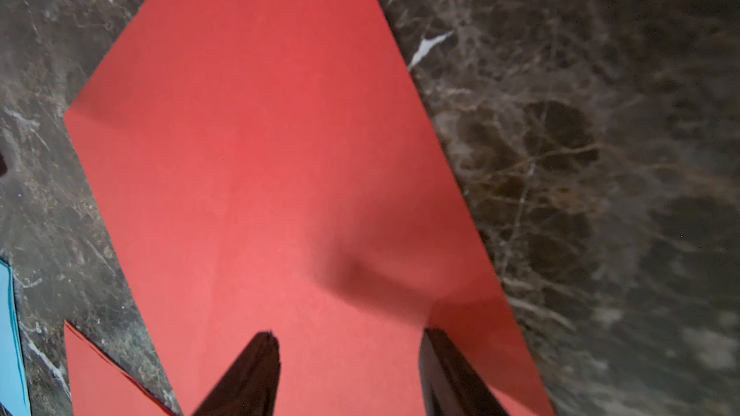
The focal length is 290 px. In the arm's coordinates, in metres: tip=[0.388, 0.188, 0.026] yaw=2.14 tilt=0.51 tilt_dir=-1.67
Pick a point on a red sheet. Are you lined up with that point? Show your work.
Red sheet: pixel (285, 212)
Spot straight below the gripper: (366, 319)
Gap right in the image ≈ -0.035 m
Gap up in the image ≈ 0.035 m
Image right, in the arm's axes = (cos(yaw), sin(yaw)) = (cos(2.14), sin(2.14)) = (-0.539, 0.842)
Image up, in the arm's axes = (-sin(yaw), cos(yaw)) = (-0.842, -0.539)
Move = gap right * image right + gap up * image up = -0.035 * (-0.539, 0.842) + 0.035 * (-0.842, -0.539) = (-0.011, -0.048) m
Goal = tip + move = (0.388, 0.188) + (-0.011, -0.048) = (0.377, 0.140) m
Length of the move = sqrt((-0.011)^2 + (-0.048)^2) = 0.049 m
Lined up (within 0.02 m)? 0.049 >= 0.02, so no
